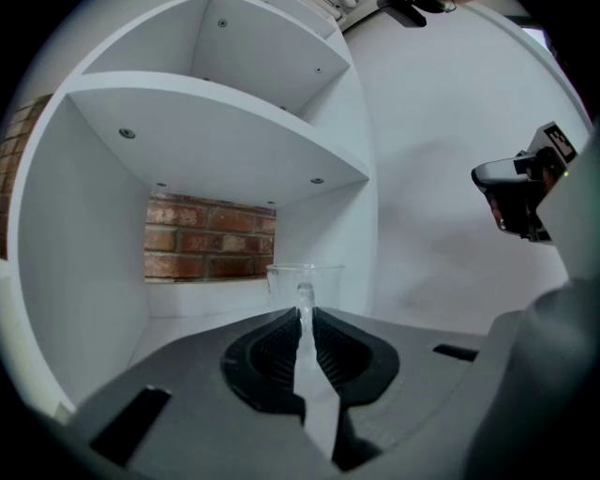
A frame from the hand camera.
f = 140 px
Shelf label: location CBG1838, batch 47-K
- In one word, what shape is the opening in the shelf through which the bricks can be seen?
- Rectangular
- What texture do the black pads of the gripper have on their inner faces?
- Fine ridges
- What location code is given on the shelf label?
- CBG1838
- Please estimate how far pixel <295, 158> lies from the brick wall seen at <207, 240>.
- 305 mm
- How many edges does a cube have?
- A cube has twelve edges.
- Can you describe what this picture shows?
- A wide-angle view from a gripper holding a clear object in front of a white shelving unit, with bricks visible behind it and other robotic equipment off to the right.
